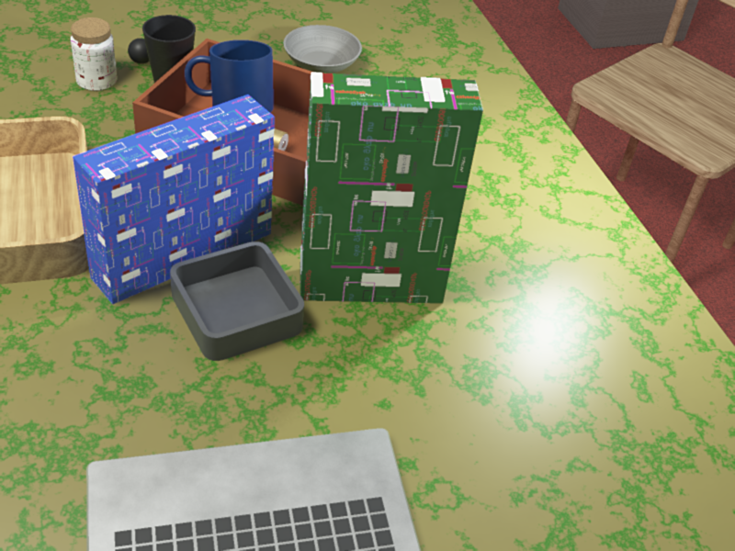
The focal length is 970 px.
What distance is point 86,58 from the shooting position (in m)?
1.418

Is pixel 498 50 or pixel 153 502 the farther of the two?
pixel 498 50

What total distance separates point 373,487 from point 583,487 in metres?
0.227

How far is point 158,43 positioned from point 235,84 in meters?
0.178

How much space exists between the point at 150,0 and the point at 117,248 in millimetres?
734

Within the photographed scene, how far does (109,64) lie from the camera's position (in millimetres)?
1442

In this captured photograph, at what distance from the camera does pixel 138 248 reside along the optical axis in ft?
3.681

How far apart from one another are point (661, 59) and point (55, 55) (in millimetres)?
1668

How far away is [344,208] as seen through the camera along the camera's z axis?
1.085 meters

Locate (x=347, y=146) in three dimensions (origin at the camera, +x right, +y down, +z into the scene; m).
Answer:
(-0.021, -0.137, 1.026)

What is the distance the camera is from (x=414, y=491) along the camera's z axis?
1.001 m

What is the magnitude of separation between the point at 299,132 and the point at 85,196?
0.437 meters

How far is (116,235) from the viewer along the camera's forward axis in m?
1.087

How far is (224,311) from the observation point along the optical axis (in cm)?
115.6

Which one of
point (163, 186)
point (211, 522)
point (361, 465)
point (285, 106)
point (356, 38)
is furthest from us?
point (356, 38)

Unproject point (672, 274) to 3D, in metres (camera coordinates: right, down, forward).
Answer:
(0.405, -0.002, 1.283)

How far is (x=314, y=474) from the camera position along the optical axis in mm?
991

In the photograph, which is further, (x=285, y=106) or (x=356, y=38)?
(x=356, y=38)

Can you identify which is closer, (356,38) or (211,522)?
(211,522)

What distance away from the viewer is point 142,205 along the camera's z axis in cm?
108.6

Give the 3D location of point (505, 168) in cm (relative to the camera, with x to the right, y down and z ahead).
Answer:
(20.3, -15.7, 141.8)

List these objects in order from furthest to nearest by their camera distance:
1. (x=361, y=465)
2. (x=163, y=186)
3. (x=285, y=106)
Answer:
(x=285, y=106) > (x=163, y=186) > (x=361, y=465)

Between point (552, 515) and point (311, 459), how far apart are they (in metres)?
0.255
